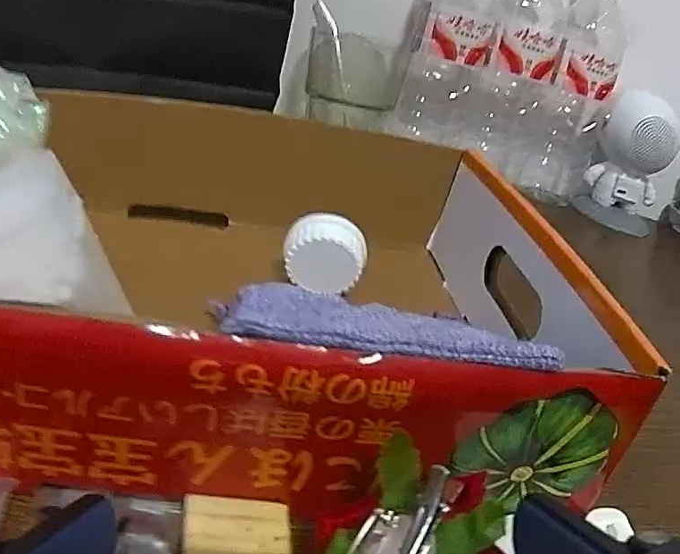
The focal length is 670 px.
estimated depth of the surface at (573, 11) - 54.6 cm
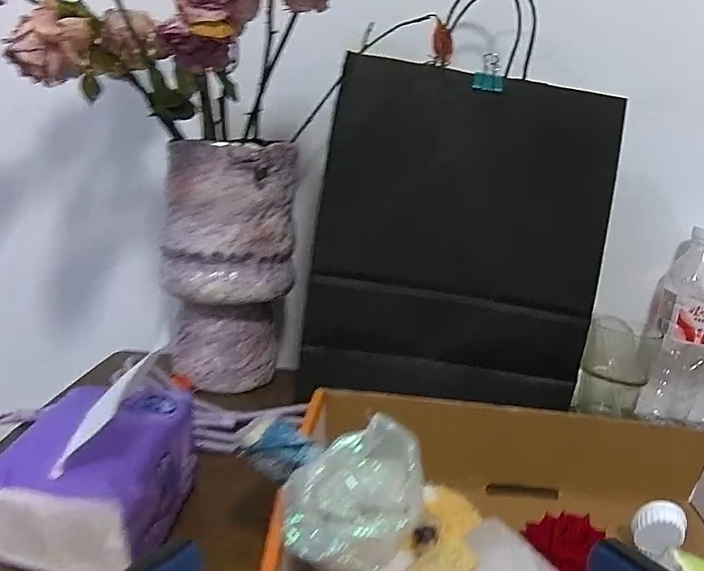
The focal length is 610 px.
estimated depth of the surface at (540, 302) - 51.8 cm
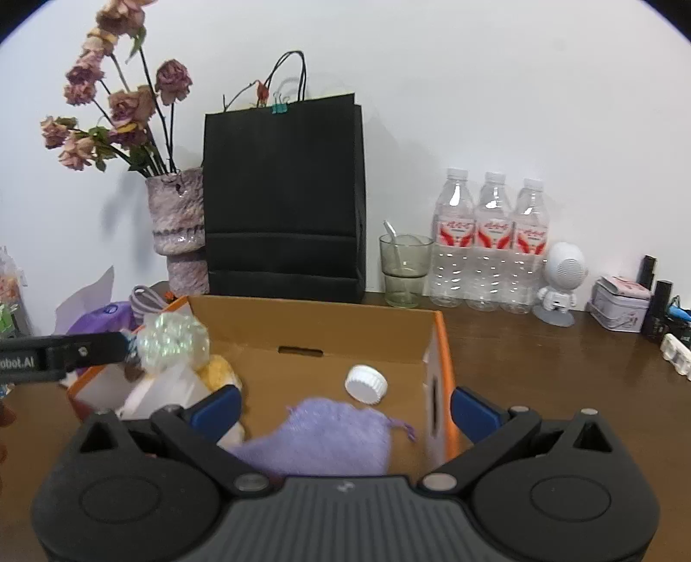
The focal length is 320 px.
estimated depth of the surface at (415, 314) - 35.1 cm
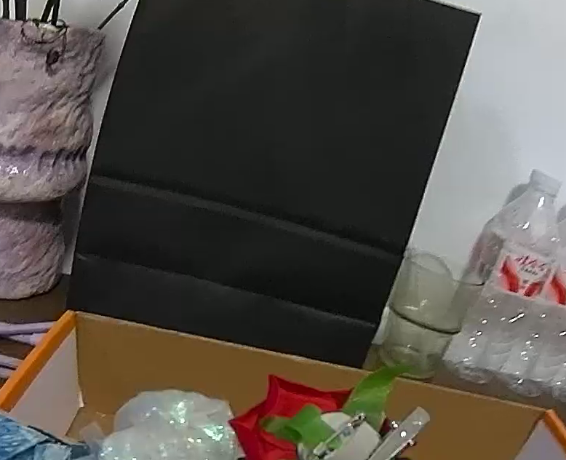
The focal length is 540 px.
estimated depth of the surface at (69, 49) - 39.9 cm
